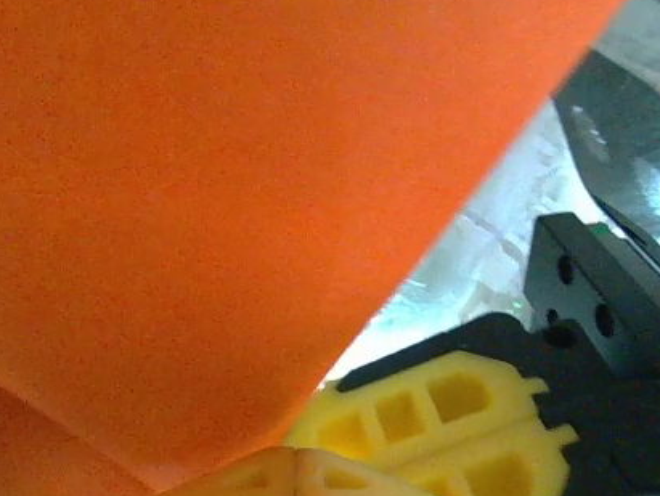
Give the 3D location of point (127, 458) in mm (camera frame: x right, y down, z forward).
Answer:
(-27, 28, 83)

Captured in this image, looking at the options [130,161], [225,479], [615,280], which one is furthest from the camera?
[615,280]

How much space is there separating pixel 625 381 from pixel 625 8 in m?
0.062

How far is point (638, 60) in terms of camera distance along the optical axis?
71 mm

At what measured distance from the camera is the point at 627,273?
0.126m

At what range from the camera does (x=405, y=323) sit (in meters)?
0.188

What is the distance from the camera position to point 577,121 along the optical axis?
3.77 inches

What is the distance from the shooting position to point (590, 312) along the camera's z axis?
0.127 meters

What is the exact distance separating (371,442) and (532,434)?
0.028 metres

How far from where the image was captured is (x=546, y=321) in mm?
146

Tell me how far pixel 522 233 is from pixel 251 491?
0.589 feet

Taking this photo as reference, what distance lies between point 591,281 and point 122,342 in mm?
93

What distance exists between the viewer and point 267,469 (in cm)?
8.2

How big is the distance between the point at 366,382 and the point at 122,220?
0.079 m

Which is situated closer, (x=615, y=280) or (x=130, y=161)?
(x=130, y=161)

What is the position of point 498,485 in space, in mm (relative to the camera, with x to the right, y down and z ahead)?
(27, 39, 104)

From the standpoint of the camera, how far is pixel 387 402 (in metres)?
0.123

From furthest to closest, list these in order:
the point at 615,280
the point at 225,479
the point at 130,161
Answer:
the point at 615,280 > the point at 225,479 > the point at 130,161

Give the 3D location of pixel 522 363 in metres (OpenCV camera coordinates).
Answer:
(0.036, 0.022, 0.120)

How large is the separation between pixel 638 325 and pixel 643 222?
29 millimetres

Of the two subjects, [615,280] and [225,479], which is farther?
[615,280]

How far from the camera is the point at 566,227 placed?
137 mm
